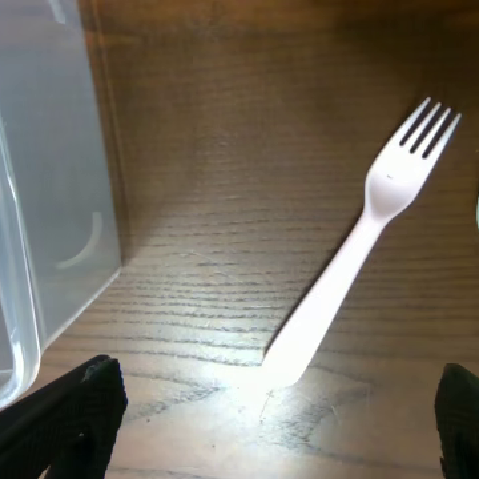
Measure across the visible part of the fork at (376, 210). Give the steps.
Physical size ≈ 16.7 cm
Opposite edges: (274, 388), (438, 104)
Size in the image = sqrt((438 - 274)^2 + (388 - 104)^2) = 328 px
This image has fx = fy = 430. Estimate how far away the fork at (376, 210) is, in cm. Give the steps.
Distance = focal length * physical size / size in the image = 430 * 16.7 / 328 = 21.9 cm
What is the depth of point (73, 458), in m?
0.080
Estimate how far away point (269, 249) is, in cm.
22.0
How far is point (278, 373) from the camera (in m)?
0.235
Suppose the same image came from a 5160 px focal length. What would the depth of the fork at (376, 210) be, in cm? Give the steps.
Distance = focal length * physical size / size in the image = 5160 * 16.7 / 328 = 262.7 cm
